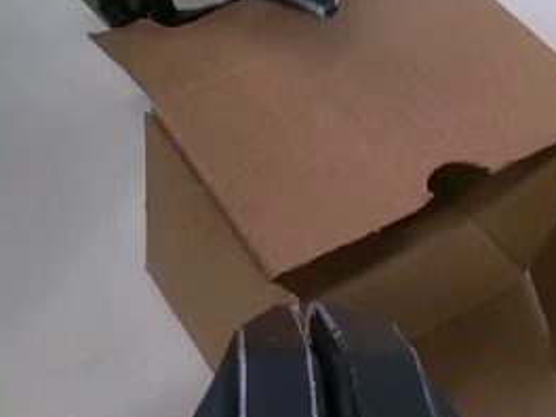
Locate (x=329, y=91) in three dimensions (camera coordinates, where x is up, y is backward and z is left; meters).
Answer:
(0.027, -0.198, -0.012)

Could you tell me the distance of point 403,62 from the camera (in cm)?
20.4

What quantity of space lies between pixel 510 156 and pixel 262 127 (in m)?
0.056

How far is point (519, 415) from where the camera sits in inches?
8.84

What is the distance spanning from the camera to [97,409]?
23.0 centimetres

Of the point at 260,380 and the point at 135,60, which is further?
the point at 135,60

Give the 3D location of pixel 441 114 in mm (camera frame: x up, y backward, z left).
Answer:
(21, -193, -37)

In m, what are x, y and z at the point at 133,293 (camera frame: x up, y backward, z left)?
(-0.026, -0.253, 0.045)

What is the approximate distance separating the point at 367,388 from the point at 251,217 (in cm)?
10.5

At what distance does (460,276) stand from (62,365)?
117 mm

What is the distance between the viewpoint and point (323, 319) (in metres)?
0.085

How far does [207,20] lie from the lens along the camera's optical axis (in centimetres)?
21.1

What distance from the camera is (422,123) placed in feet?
0.629

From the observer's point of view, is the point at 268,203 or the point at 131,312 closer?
the point at 268,203

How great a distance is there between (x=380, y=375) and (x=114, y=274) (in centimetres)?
19.4

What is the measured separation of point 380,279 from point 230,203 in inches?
1.67

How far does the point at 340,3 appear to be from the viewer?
0.214 metres

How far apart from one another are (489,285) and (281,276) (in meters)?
0.084

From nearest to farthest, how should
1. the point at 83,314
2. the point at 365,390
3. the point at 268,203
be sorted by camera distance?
the point at 365,390 < the point at 268,203 < the point at 83,314

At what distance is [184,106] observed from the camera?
19.5 centimetres

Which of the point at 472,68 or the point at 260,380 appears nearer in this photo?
the point at 260,380

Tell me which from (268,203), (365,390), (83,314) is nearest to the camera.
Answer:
(365,390)

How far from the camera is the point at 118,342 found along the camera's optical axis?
243 millimetres
